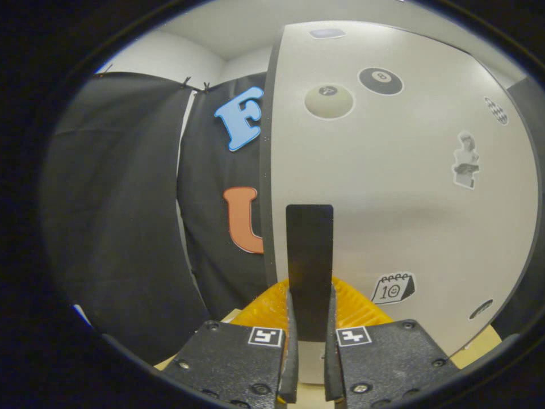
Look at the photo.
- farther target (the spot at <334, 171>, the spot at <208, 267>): the spot at <208, 267>
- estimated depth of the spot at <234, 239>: 858 mm
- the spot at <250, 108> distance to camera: 816 mm
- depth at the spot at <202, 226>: 911 mm
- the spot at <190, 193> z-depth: 920 mm
